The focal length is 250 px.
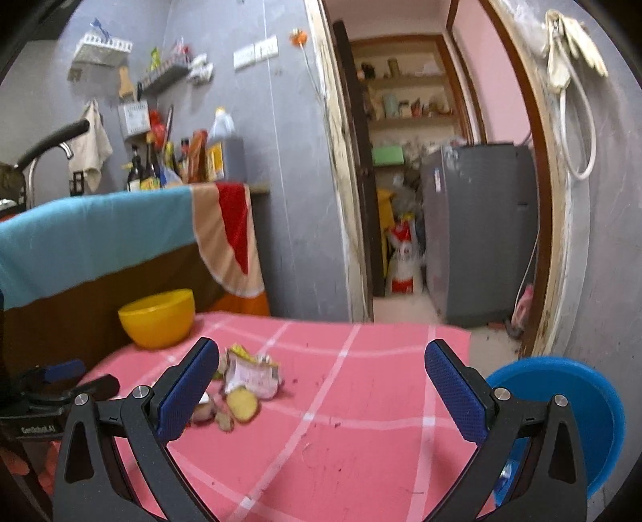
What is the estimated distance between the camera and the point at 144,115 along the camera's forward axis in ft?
2.111

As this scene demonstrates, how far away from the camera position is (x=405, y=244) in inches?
59.67

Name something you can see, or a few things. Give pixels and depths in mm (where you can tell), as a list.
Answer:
- blue bin [578,413]
- yellow bowl [159,319]: 291 mm
- grey appliance [481,229]: 887 mm

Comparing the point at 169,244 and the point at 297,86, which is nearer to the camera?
the point at 169,244

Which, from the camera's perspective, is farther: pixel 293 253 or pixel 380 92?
pixel 380 92

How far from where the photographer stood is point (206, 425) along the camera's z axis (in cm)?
18.5

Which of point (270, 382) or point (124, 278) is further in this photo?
point (124, 278)

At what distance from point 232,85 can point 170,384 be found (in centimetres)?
92.2

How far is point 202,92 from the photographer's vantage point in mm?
683

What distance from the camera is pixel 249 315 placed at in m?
0.604

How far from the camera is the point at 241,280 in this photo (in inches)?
23.31

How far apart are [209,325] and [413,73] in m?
2.142

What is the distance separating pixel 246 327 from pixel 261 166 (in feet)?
1.757

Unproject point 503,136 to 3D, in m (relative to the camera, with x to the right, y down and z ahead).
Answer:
(1.098, -0.778, 1.000)

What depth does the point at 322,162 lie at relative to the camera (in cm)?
65.9

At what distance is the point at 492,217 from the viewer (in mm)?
858

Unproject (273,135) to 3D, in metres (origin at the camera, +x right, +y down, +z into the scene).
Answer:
(-0.139, -0.405, 0.670)

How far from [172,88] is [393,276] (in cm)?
165.8
